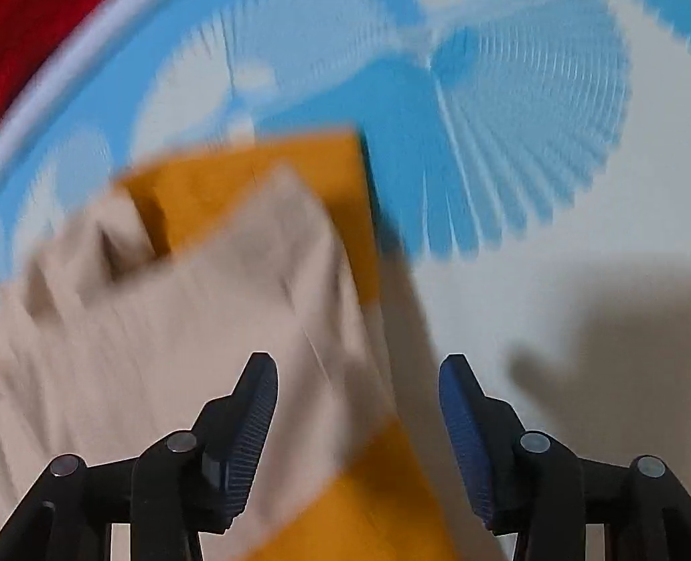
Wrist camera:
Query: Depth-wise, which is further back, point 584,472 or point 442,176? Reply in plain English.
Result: Of point 584,472 and point 442,176, the one sitting further away is point 442,176.
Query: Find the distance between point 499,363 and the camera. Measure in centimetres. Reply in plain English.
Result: Point 499,363 sits 18.0 centimeters from the camera.
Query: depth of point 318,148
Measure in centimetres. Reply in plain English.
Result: Point 318,148 is at a depth of 23.7 centimeters.
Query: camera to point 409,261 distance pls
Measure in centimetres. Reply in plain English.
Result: In camera coordinates, point 409,261 has a depth of 20.8 centimeters.
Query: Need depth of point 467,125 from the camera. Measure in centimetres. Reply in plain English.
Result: The camera is separated from point 467,125 by 20.9 centimeters.
